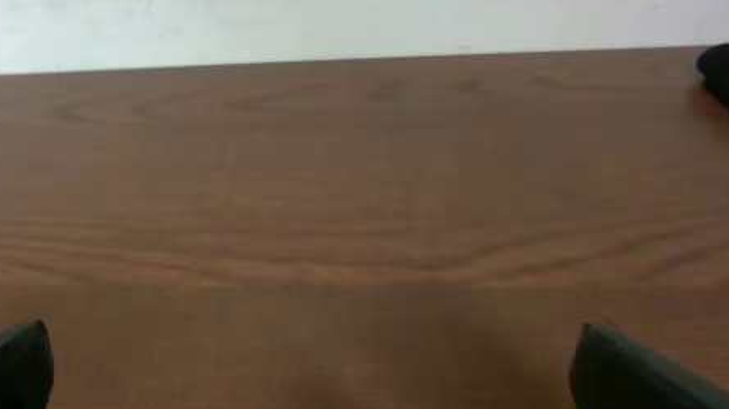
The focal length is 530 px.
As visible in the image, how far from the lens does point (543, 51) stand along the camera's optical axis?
0.596 metres

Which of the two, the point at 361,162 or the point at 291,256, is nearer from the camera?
the point at 291,256

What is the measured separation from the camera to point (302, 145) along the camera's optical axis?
0.456 metres

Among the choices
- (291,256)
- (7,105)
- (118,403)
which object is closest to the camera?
(118,403)

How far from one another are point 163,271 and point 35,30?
424mm

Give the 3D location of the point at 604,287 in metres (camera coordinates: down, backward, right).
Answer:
(0.048, -0.327, 0.139)

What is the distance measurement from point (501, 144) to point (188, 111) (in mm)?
299

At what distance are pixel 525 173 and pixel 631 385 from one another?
34.9cm

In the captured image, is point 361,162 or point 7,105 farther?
point 7,105

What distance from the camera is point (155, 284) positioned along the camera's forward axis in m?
0.330

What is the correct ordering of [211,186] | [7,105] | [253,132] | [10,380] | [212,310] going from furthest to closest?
[7,105] → [253,132] → [211,186] → [212,310] → [10,380]

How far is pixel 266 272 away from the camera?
33.7 centimetres

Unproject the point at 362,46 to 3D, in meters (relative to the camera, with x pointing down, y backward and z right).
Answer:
(-0.178, -0.589, -0.002)

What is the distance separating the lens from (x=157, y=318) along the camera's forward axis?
12.15 inches

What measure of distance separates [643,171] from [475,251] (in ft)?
0.538

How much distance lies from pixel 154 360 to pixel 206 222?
0.118 metres

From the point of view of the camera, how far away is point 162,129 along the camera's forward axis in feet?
1.595

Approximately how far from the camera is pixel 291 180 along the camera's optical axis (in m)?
0.417

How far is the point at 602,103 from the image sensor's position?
504mm

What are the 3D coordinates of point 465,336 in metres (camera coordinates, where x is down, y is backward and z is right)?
(0.071, -0.299, 0.054)

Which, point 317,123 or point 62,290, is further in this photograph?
point 317,123

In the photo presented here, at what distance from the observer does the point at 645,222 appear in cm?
37.3

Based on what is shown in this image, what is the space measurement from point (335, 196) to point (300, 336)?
0.130 m
